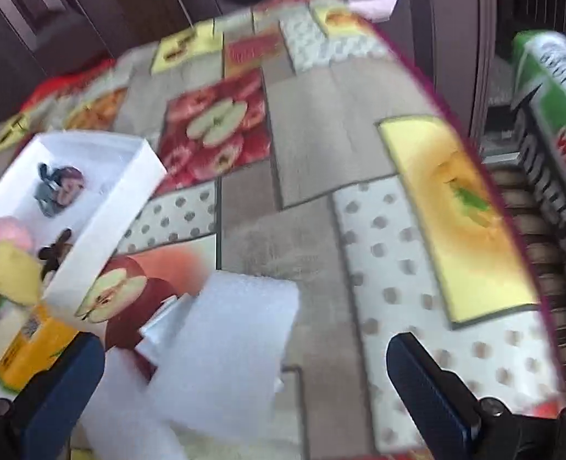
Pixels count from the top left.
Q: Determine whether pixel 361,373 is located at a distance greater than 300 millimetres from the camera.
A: No
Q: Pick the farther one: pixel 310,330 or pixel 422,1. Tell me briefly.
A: I'd go with pixel 422,1.
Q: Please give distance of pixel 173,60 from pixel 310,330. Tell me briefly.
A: I get 443 millimetres.
